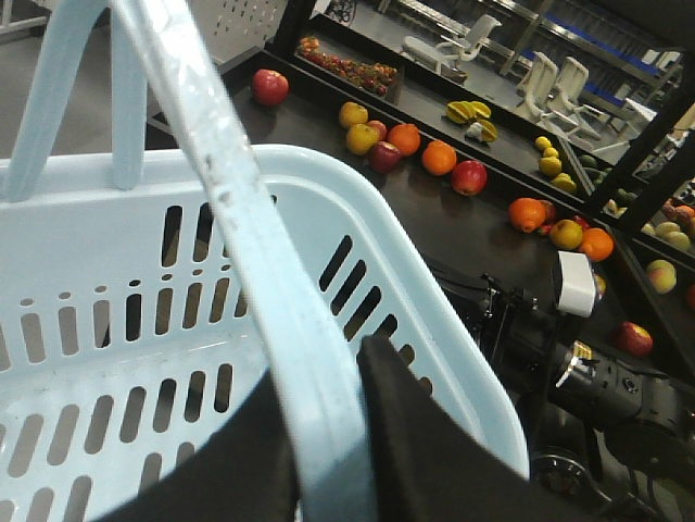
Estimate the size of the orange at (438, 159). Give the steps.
Actual size ≈ 8.7 cm
Edge pixels: (430, 172), (448, 144)
Apparent size = √((448 − 430)² + (172 − 144)²) = 33 px
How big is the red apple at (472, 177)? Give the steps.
Actual size ≈ 9.2 cm
Edge pixels: (451, 177), (487, 177)
Apparent size = 487 − 451 = 36 px
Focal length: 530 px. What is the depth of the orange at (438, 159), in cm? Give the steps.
Distance = focal length × actual size / apparent size = 530 × 8.7 / 33 = 139.7 cm
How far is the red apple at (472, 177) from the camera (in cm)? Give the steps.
Distance = focal length × actual size / apparent size = 530 × 9.2 / 36 = 135.4 cm
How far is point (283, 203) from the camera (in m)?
0.264
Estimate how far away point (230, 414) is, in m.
0.319
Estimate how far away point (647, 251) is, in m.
1.566
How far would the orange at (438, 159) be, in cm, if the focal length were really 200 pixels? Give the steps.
Distance = focal length × actual size / apparent size = 200 × 8.7 / 33 = 52.7 cm
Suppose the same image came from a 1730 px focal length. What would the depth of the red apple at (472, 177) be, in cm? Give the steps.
Distance = focal length × actual size / apparent size = 1730 × 9.2 / 36 = 442.1 cm
